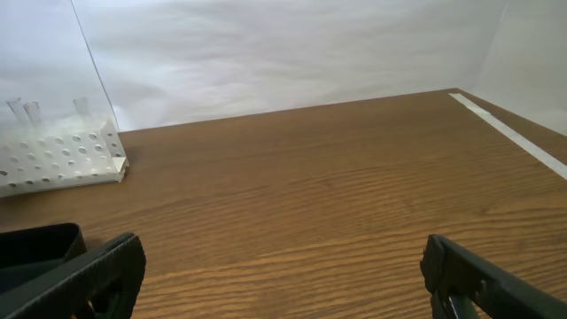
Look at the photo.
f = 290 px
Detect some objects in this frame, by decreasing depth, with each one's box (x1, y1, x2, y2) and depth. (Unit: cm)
- clear test tube: [73, 97, 91, 118], 54.1 cm
- white test tube rack: [0, 98, 128, 198], 40.5 cm

